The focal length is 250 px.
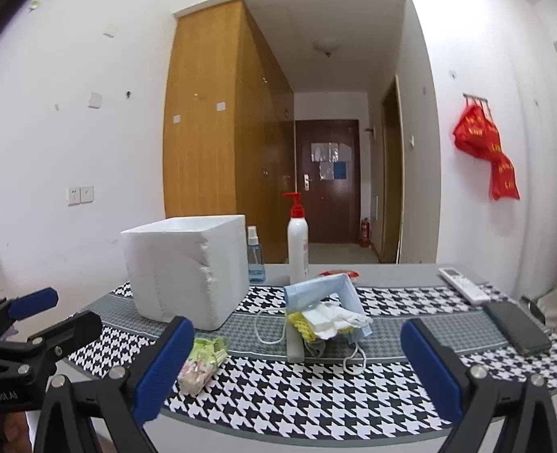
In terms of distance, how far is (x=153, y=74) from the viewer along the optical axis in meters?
1.403

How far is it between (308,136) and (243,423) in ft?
13.388

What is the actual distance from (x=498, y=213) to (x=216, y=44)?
227.5cm

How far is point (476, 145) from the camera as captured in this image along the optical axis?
102.9cm

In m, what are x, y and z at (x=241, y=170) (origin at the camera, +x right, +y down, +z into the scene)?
(-0.259, -0.391, 1.697)

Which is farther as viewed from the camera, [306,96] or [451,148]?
[306,96]

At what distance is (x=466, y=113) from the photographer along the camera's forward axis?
1042 millimetres

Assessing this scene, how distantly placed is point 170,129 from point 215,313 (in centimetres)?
168.7

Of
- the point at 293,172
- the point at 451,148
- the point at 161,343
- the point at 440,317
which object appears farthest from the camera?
the point at 293,172

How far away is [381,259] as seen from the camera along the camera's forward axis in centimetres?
289.4

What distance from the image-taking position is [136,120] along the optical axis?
1.346m

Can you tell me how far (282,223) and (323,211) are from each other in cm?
118.6

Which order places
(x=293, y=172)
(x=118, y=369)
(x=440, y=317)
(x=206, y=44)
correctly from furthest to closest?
(x=293, y=172)
(x=206, y=44)
(x=440, y=317)
(x=118, y=369)

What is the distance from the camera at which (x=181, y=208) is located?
170.6cm

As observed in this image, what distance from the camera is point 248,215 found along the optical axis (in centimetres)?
184.2

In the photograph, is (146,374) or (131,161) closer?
(146,374)

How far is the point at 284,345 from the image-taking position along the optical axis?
0.320m

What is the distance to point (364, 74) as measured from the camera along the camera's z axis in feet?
9.374

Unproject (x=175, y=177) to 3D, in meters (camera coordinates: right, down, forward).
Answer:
(-0.752, -0.367, 1.677)

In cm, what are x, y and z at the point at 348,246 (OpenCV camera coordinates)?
(109.0, 30.9, 375.9)

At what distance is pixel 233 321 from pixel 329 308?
0.183 m

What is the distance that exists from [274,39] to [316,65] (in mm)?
824

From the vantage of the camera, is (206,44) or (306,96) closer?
(206,44)
